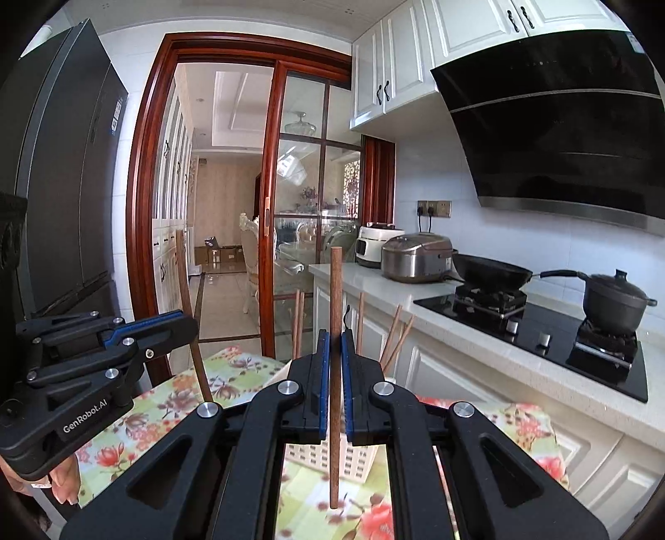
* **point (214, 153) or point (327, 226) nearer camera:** Point (327, 226)
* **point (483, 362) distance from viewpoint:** 0.50 metres
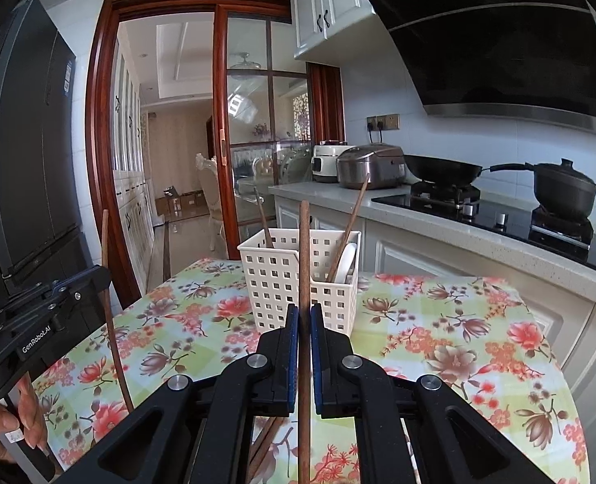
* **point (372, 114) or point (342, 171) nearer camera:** Point (342, 171)
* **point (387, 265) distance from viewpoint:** 0.78 metres
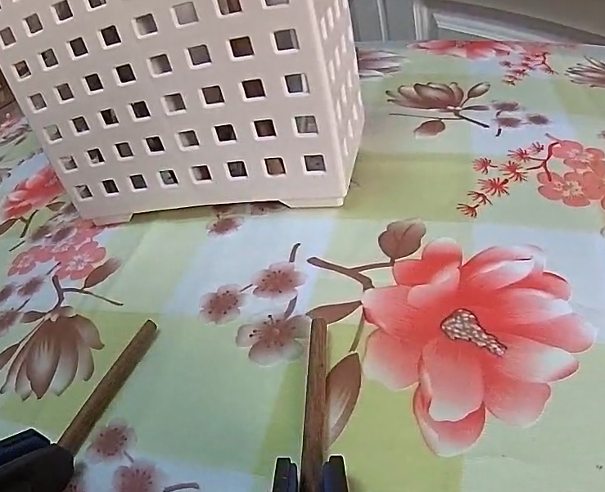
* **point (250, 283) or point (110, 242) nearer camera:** Point (250, 283)
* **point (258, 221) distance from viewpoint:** 0.22 metres
